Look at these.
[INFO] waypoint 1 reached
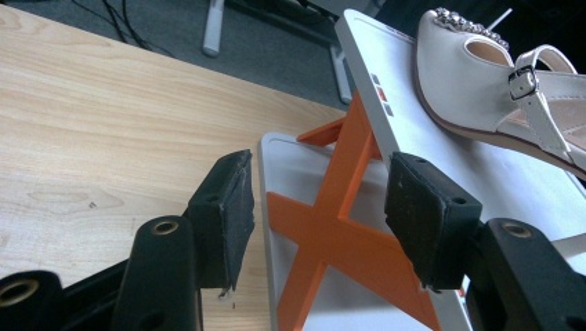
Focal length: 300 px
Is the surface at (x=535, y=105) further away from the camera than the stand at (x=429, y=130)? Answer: nope
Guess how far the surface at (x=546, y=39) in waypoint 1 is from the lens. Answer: 109.1 cm
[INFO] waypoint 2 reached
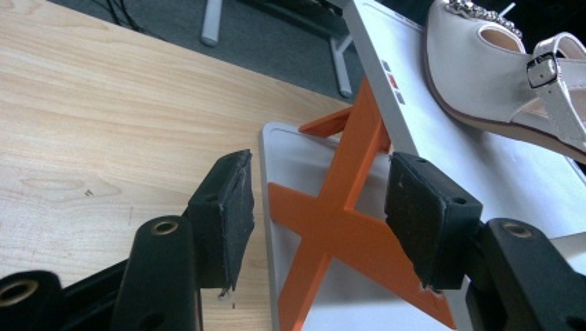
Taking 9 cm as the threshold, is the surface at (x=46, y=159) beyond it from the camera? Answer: yep
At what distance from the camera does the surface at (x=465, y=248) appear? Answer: 7.5 cm
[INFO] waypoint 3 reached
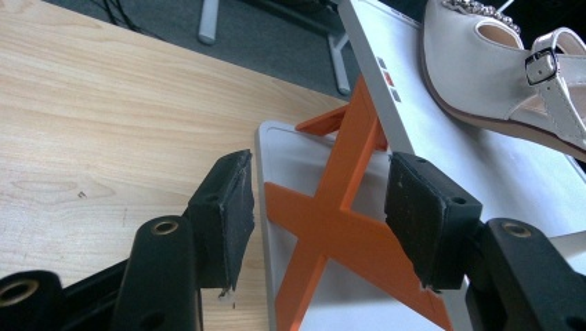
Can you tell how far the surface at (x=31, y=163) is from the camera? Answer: 21.5 cm
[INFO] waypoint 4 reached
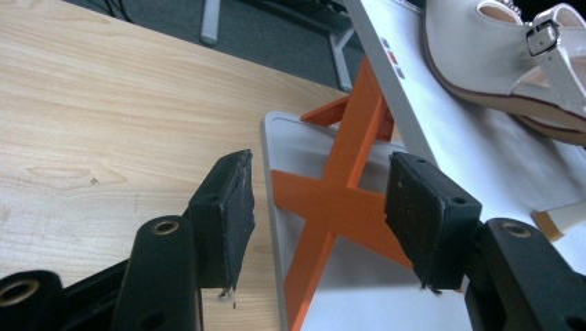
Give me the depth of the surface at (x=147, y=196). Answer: 23.8 cm
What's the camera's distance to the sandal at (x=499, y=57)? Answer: 16.3 cm
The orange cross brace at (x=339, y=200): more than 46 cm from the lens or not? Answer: nope
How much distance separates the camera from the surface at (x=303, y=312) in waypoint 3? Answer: 20.6 cm
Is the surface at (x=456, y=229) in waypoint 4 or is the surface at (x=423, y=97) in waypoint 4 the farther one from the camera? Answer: the surface at (x=423, y=97) in waypoint 4
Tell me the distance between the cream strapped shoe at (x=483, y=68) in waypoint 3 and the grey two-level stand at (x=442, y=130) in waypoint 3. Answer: 4.0 cm
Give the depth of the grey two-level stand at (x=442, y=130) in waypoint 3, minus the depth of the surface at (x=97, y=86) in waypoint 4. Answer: -9.6 cm
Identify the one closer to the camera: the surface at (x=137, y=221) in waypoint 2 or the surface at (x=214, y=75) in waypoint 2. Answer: the surface at (x=137, y=221) in waypoint 2
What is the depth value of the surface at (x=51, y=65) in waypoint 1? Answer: 27.9 cm
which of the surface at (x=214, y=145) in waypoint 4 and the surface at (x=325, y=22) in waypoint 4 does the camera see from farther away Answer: the surface at (x=325, y=22) in waypoint 4
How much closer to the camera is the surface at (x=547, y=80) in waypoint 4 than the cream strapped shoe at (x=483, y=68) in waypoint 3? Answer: 2.7 cm
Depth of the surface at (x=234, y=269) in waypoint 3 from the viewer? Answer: 8.0 cm
